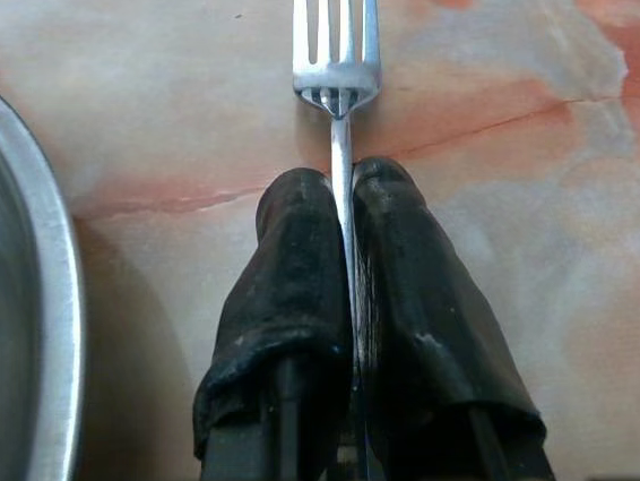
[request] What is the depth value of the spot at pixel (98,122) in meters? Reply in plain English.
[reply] The distance between the lens and the spot at pixel (98,122) is 0.130 m.
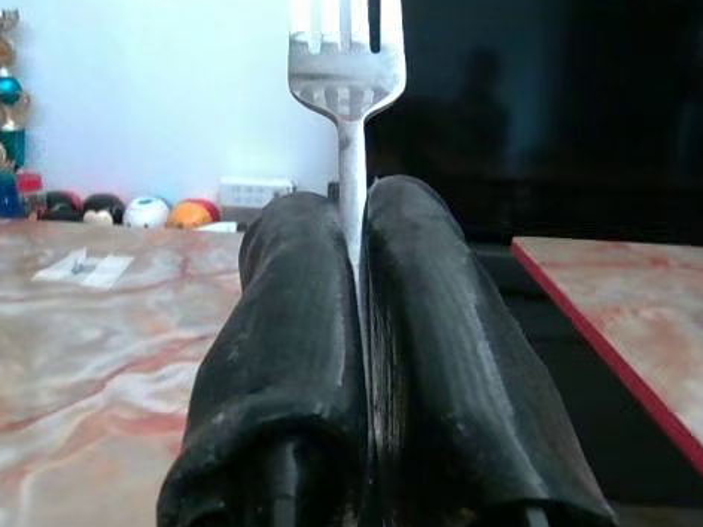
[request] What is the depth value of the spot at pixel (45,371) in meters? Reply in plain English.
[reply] The distance between the lens and the spot at pixel (45,371) is 0.466 m.
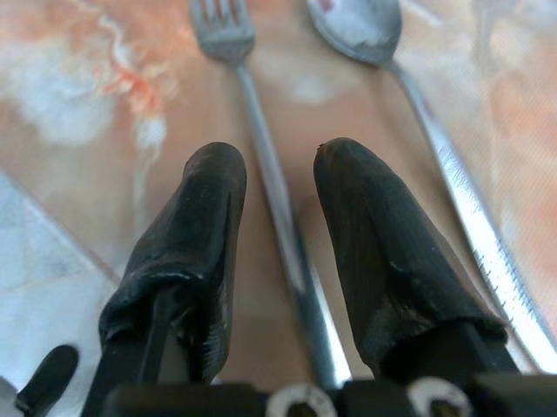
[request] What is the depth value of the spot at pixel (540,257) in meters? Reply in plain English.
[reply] The distance between the lens and the spot at pixel (540,257) is 0.109 m.
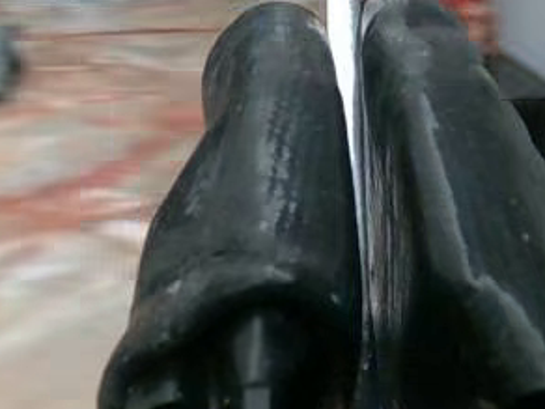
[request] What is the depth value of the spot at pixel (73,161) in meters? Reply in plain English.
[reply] The distance between the lens and the spot at pixel (73,161) is 0.492 m.
